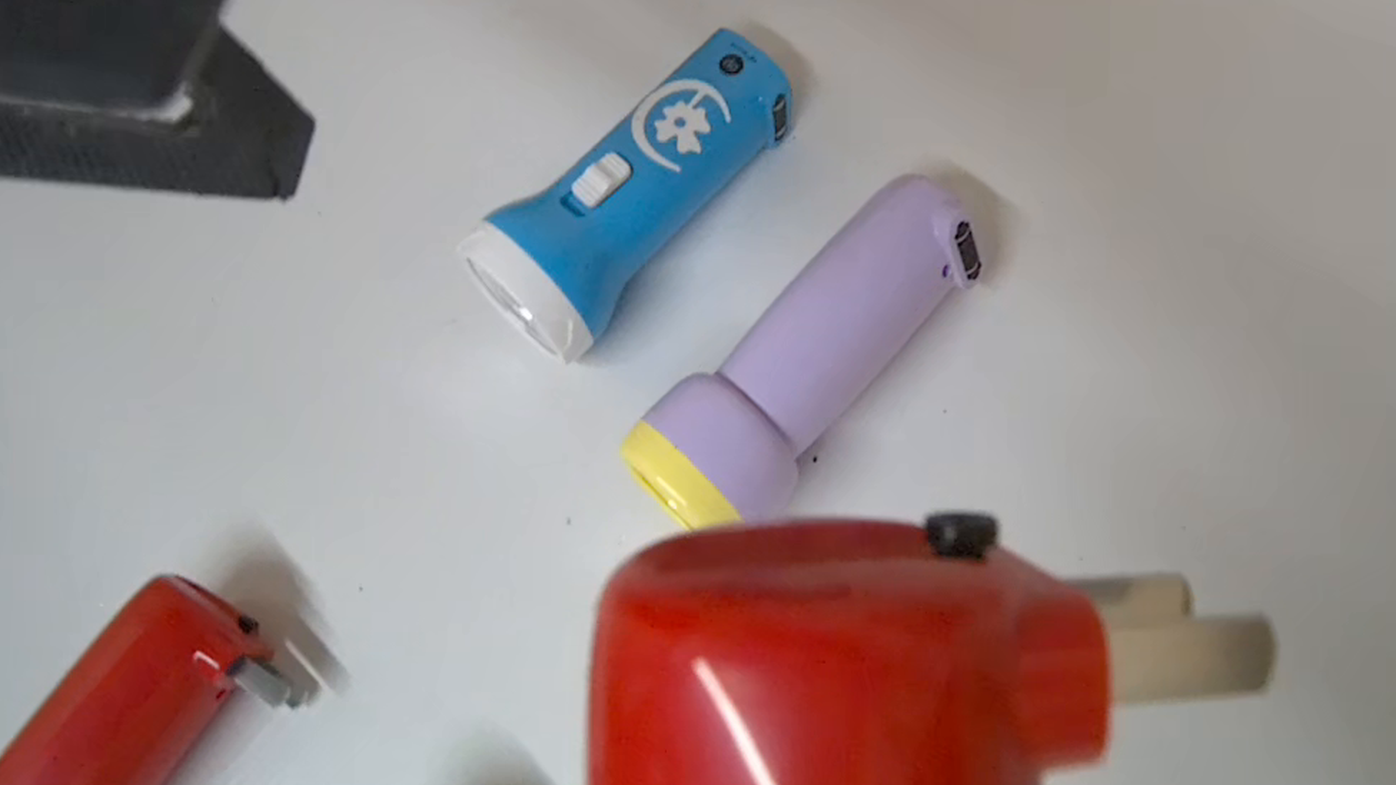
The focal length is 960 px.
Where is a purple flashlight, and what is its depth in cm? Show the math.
Location: (720, 445)
Opposite edges: (668, 508), (967, 221)
Size in pixels = √((967 - 668)² + (508 - 221)²) = 414 px
Physical size ≈ 11.9 cm
Distance = focal length × physical size / size in pixels = 960 × 11.9 / 414 = 27.6 cm
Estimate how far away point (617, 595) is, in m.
0.072
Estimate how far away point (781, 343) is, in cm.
27.7
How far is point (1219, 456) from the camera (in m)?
0.282
